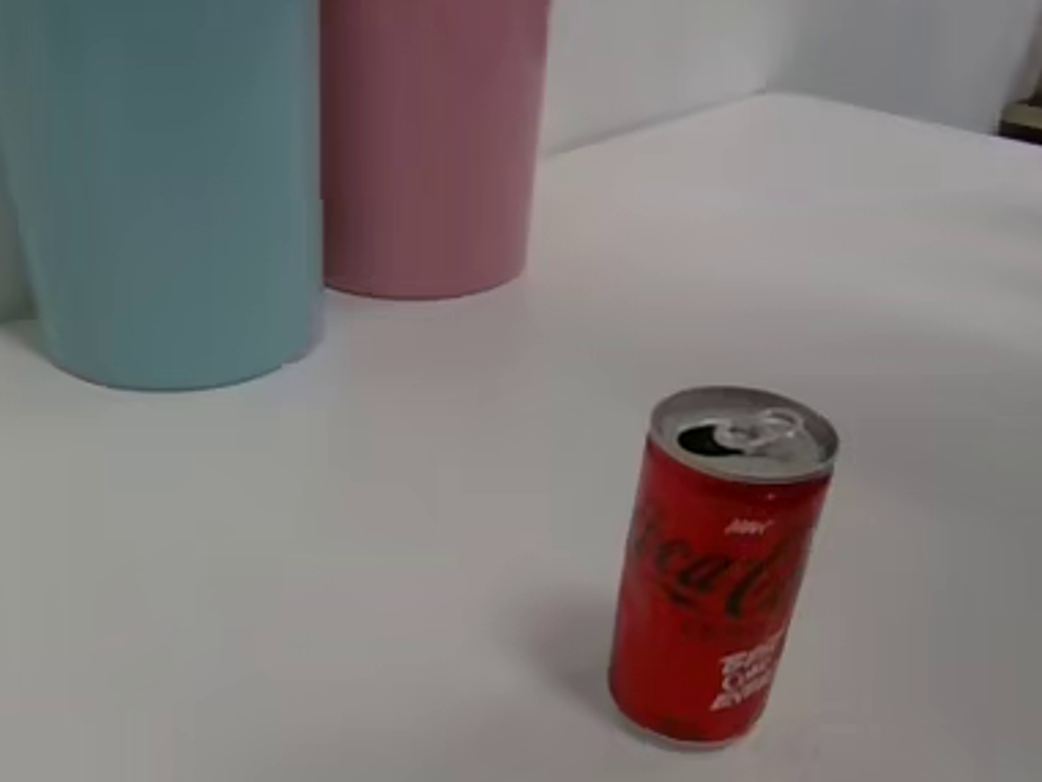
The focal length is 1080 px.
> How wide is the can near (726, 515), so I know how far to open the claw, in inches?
1.9 inches
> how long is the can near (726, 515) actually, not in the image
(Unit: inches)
4.3 inches
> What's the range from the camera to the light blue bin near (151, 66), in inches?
17.6 inches
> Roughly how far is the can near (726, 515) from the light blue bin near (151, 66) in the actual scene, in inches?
12.5 inches
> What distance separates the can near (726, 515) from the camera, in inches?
11.4 inches
